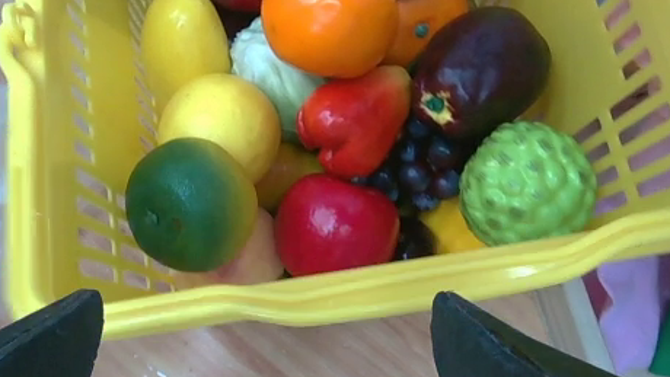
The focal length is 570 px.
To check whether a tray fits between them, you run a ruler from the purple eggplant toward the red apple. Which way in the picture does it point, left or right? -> left
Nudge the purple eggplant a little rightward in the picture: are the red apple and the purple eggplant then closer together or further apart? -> further apart
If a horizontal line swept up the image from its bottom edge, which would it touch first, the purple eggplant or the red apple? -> the red apple
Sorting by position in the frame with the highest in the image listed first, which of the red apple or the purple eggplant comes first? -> the purple eggplant
